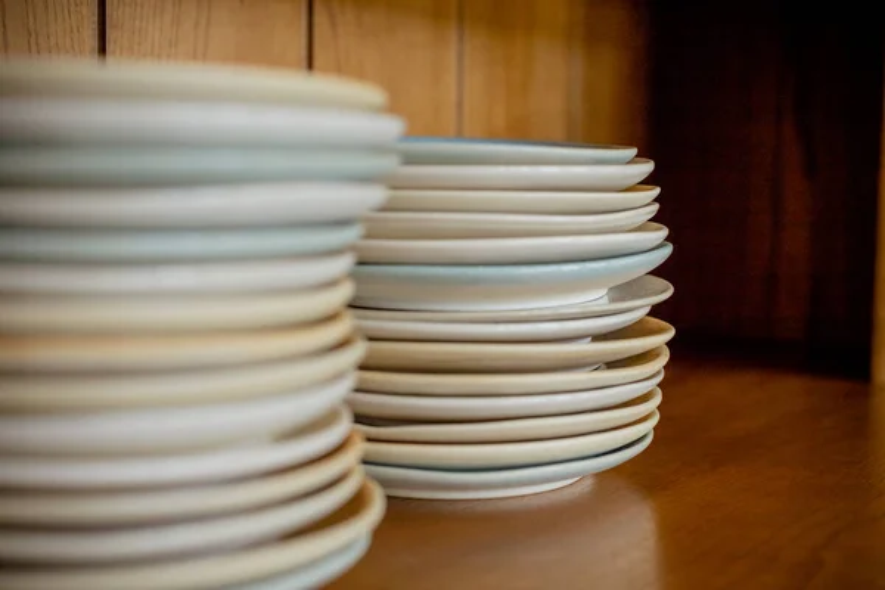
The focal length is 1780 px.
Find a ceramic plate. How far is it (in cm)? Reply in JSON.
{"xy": [497, 283], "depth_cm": 103.2}
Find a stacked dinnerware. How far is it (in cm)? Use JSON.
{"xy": [508, 319], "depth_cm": 103.8}
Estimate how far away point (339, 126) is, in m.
0.825
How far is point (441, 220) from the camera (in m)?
1.023
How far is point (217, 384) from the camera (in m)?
0.810
